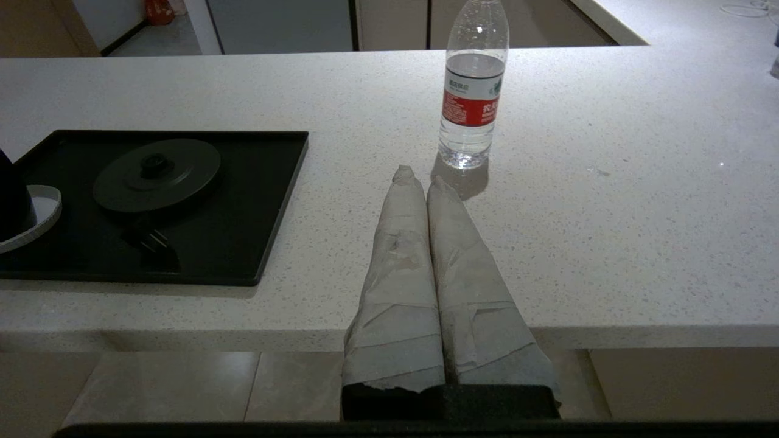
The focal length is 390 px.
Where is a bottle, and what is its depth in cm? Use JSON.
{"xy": [477, 49], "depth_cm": 38.0}
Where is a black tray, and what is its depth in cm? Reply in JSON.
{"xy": [220, 236], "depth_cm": 38.9}
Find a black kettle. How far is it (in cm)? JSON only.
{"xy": [17, 212], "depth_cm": 37.5}
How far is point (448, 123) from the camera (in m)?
0.442
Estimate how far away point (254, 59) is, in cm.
71.4
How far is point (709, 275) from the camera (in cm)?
35.0
